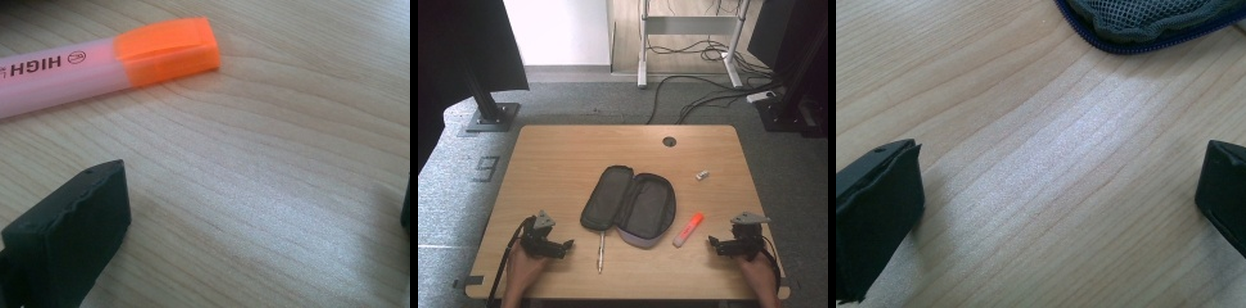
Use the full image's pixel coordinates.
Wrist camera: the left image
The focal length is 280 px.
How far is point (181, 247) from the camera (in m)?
0.09
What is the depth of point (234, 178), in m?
0.10
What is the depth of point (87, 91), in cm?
11.3
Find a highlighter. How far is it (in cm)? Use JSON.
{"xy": [91, 63], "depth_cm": 11.0}
